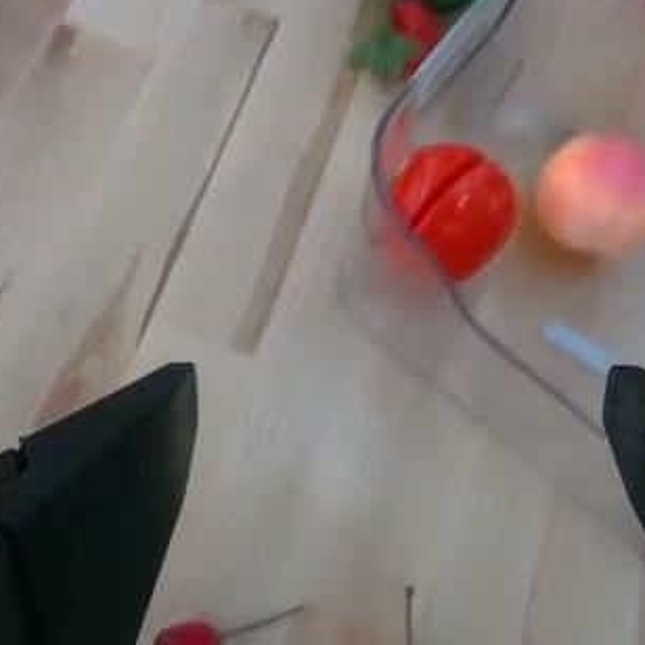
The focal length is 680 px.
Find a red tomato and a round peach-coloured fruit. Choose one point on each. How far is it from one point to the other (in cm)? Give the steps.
Red tomato: pixel (455, 195), depth ≈ 24.8 cm
Round peach-coloured fruit: pixel (599, 181), depth ≈ 27.6 cm
Difference in the image plane ≈ 6.4 cm
Depth difference = 27.6 - 24.8 = 2.8 cm
Straight-line distance = √(difference in the image plane² + depth difference²) = √(6.4² + 2.8²) = 7.0 cm
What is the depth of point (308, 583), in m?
0.248
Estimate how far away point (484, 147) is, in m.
0.323
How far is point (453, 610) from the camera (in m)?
0.255
